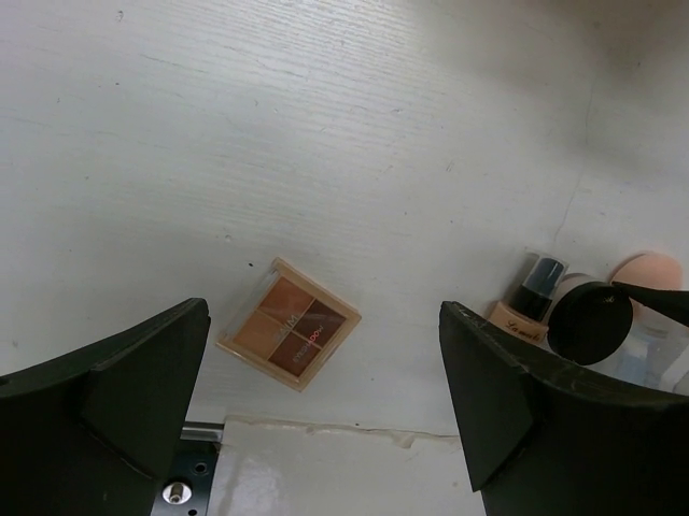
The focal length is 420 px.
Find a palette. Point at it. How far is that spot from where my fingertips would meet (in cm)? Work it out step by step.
Where the fingertips would meet: at (321, 309), depth ≈ 14.9 cm
Palette: at (293, 323), depth ≈ 27.0 cm
Ahead = object depth − fingertip depth = 27.0 − 14.9 = 12.1 cm
Right of the fingertips ≈ -2.2 cm
Down from the fingertips ≈ 2.2 cm
Distance = √(ahead² + right² + down²) = √(12.1² + (-2.2)² + 2.2²) = 12.5 cm
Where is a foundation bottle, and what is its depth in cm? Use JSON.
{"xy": [518, 316], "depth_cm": 27.6}
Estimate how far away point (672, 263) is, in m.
0.316
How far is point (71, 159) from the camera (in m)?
0.222
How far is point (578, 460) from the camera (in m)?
0.063
